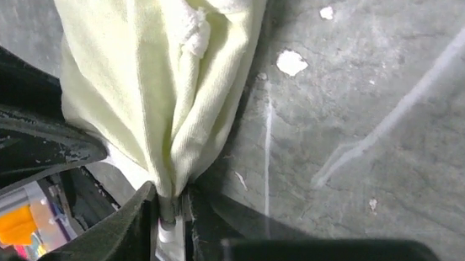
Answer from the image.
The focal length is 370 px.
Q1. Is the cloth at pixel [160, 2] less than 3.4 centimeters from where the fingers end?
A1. No

